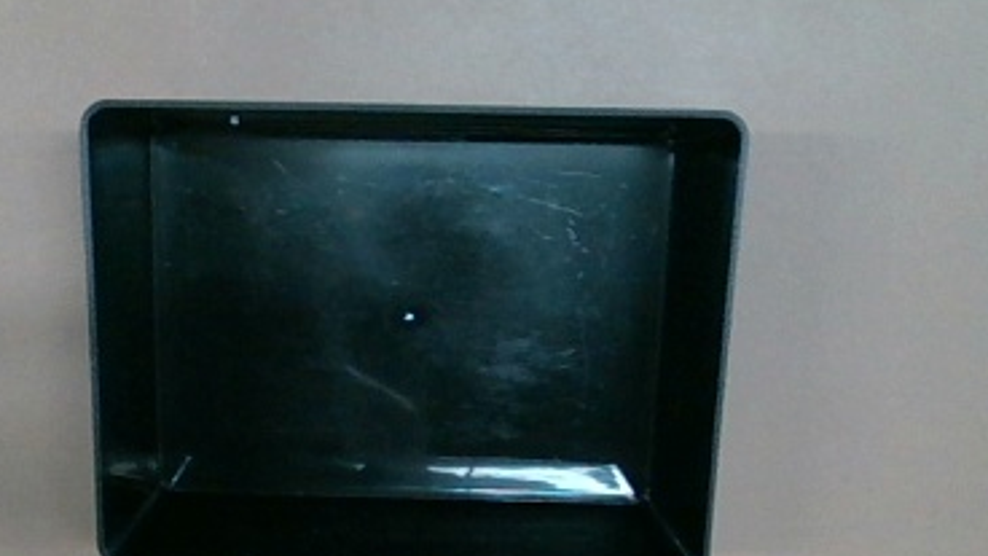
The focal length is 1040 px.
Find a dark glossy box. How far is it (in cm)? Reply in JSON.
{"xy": [406, 339], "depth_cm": 61.1}
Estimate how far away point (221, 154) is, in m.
0.593
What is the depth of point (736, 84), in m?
0.575
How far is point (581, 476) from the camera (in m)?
0.622
